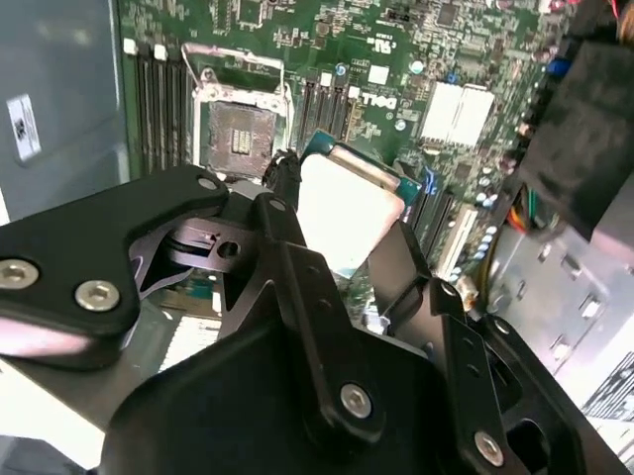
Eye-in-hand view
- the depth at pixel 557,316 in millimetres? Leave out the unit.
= 267
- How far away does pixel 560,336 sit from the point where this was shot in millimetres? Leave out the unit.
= 263
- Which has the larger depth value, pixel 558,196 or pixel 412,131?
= pixel 412,131
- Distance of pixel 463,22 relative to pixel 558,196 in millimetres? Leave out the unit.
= 133
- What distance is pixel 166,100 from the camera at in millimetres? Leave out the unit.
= 293
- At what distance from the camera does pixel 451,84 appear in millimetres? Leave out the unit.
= 283
